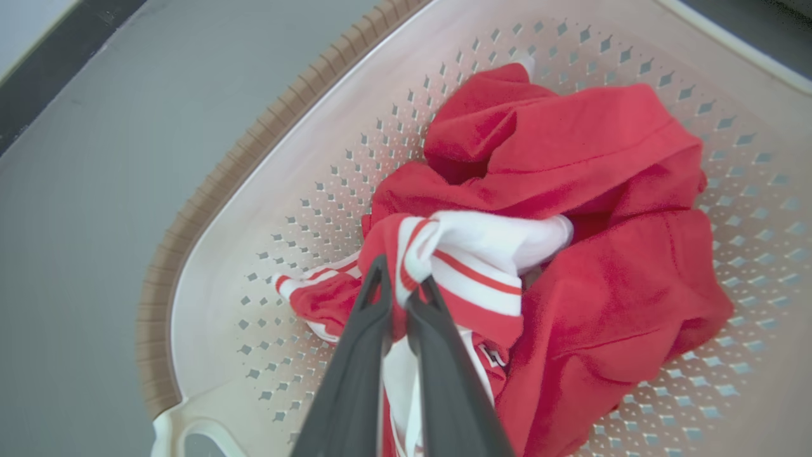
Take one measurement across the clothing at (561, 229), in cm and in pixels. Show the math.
Physical span ≈ 20.2 cm
Edge pixels: (463, 86), (658, 369)
Apparent span = √((658 - 463)² + (369 - 86)²) = 344 px
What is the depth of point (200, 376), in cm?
14.3
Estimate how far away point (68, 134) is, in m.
0.379
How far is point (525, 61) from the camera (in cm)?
21.2
